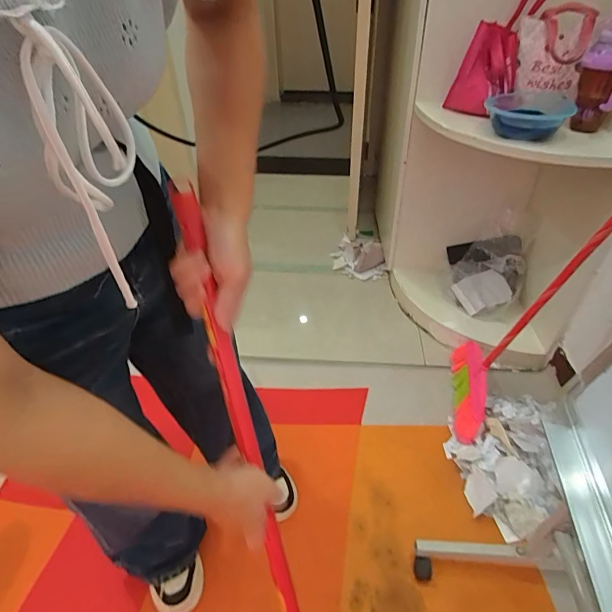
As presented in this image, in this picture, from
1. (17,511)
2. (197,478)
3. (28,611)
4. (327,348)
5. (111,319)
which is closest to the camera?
(197,478)

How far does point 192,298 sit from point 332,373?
114.0 centimetres

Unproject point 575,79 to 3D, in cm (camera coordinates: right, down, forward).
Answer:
(65.8, -55.4, 95.7)

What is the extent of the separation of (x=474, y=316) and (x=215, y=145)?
1.167 meters

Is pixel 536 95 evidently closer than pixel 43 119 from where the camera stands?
No

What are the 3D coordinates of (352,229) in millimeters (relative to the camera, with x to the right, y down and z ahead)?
(212, -346, 1811)

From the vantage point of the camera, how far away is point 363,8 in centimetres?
132.9

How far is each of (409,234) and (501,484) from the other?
2.880 feet

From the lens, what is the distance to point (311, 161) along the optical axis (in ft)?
6.019

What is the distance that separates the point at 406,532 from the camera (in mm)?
908

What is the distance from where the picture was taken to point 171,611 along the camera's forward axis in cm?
82.1

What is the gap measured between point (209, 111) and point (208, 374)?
0.454m

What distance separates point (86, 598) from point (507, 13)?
5.661 feet

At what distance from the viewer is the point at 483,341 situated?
4.215 ft

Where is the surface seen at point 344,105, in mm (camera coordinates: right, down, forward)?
(148, -757, 1514)

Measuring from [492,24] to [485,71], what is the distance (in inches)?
4.33

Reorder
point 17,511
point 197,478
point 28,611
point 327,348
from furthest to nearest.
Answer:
point 327,348 > point 17,511 > point 28,611 > point 197,478

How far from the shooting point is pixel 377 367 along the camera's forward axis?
143.6 centimetres

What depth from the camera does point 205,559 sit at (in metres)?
0.889

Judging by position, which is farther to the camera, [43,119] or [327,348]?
[327,348]

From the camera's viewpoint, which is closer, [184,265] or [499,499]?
[184,265]

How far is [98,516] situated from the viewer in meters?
0.637

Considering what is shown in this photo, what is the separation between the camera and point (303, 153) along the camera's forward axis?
1839 mm
